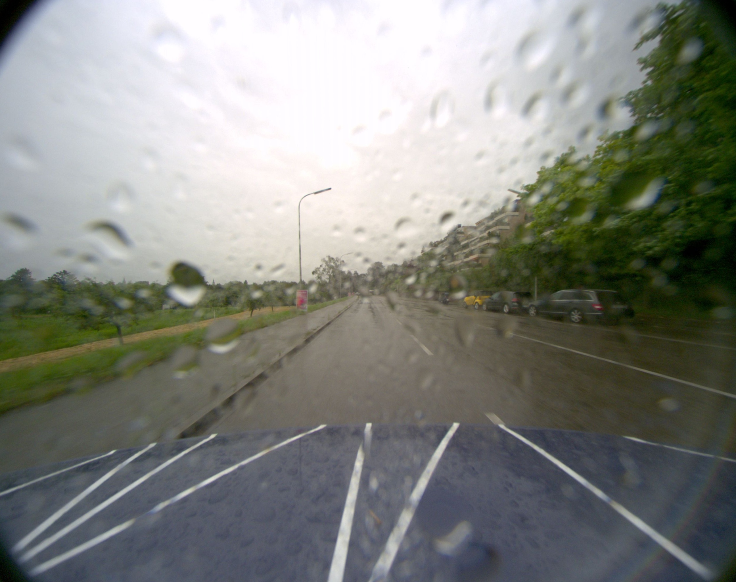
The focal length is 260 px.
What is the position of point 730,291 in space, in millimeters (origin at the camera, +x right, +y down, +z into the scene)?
(17191, -127, 12314)

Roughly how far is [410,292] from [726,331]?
168 feet

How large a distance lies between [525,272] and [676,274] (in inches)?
319

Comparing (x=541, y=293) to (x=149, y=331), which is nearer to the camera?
(x=541, y=293)

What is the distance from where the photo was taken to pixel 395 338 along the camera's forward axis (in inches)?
356

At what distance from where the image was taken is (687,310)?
12.4 meters

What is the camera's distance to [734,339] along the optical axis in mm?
7941

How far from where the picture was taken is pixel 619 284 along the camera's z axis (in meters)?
17.3

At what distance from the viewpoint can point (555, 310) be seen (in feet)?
40.5

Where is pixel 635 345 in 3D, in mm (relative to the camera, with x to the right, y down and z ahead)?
(7320, 1420, 7098)

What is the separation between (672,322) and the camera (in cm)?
1121

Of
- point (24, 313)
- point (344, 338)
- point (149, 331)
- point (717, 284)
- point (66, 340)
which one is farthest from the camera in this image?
point (24, 313)

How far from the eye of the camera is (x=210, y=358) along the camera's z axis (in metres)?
6.24

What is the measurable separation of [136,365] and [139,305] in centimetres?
1701

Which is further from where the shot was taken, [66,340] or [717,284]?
[66,340]

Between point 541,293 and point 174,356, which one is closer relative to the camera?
point 174,356

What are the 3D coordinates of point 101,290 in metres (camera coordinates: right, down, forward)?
(-17.02, -0.19, 16.44)

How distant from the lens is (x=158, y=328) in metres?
35.0

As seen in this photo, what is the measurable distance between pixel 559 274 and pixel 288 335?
18.8m

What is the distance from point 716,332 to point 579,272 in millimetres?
10984

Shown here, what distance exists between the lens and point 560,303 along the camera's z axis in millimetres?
12076

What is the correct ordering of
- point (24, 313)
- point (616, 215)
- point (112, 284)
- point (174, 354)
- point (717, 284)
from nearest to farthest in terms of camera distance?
point (174, 354), point (616, 215), point (717, 284), point (112, 284), point (24, 313)

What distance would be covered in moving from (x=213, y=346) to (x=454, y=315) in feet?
43.5
